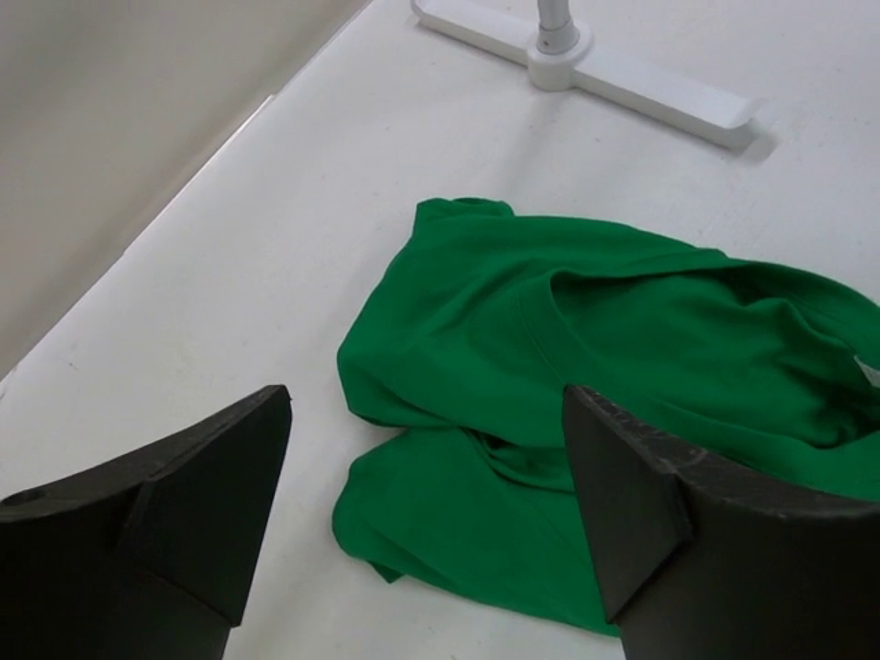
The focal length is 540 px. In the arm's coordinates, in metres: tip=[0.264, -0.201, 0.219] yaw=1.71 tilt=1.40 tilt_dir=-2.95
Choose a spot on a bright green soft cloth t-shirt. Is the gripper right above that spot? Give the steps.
Bright green soft cloth t-shirt: at (499, 308)
Going straight down, the gripper lands at: (521, 500)
Gap right in the image: about 0.001 m
Gap up in the image: about 0.098 m
Image right, in the arm's axes = (cos(yaw), sin(yaw)) = (cos(1.71), sin(1.71)) = (-0.139, 0.990)
Image up, in the arm's axes = (-sin(yaw), cos(yaw)) = (-0.990, -0.139)
Move = gap right * image right + gap up * image up = 0.001 * (-0.139, 0.990) + 0.098 * (-0.990, -0.139) = (-0.097, -0.013) m
New position = tip + move = (0.264, -0.201) + (-0.097, -0.013) = (0.167, -0.214) m
Distance to move = sqrt((-0.097)^2 + (-0.013)^2) = 0.098 m
Lined up (within 0.02 m)? 0.098 >= 0.02, so no
